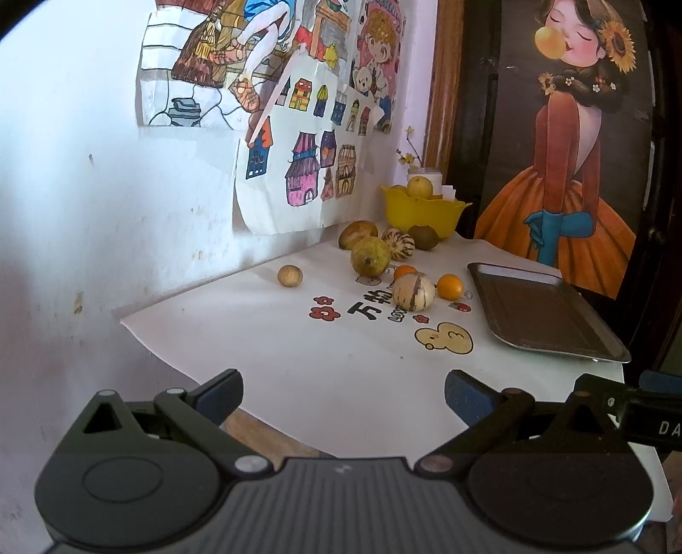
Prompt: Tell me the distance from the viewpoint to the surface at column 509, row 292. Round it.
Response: Maybe 45 centimeters.

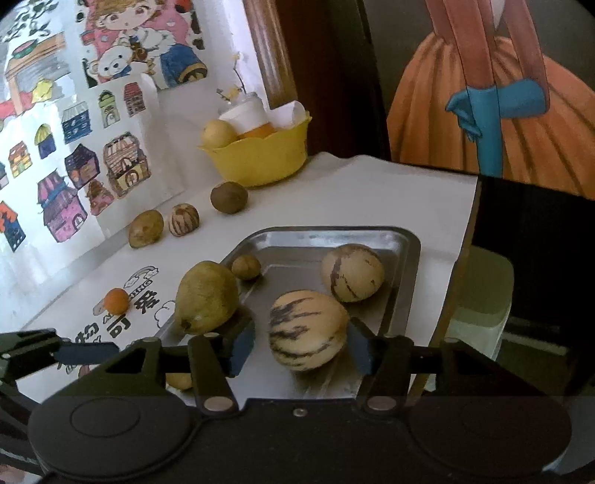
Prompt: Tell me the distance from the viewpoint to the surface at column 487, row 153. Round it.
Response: Maybe 51 centimeters.

